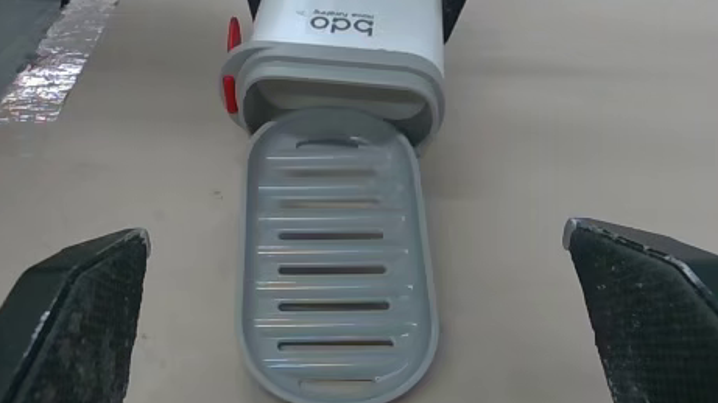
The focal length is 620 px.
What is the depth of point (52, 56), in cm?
28.6
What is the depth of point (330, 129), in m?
0.219
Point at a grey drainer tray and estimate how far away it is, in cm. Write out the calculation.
Position in the image: (337, 304)
Edge pixels: (243, 260), (429, 260)
Size in pixels = 429 − 243 = 186 px
Real size ≈ 5.7 cm
Distance = focal length × real size / size in pixels = 620 × 5.7 / 186 = 19.0 cm
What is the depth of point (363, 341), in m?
0.173
